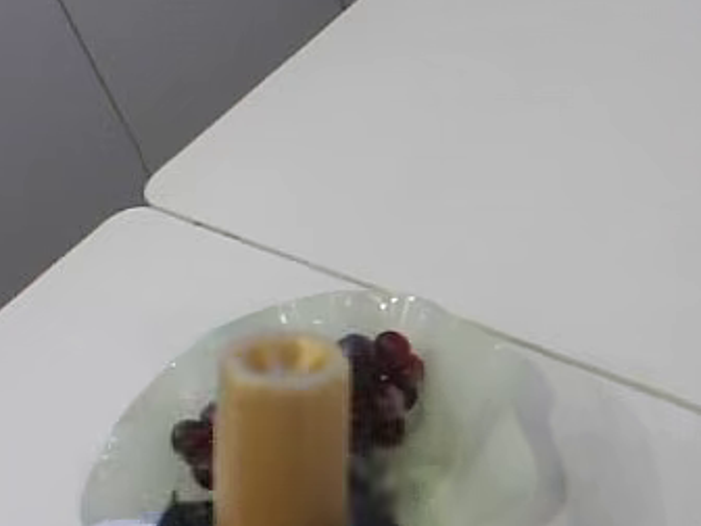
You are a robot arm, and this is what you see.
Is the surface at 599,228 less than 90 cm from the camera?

Yes.

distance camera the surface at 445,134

Approx. 75.1 cm.

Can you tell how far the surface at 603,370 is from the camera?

Approx. 53.8 cm.

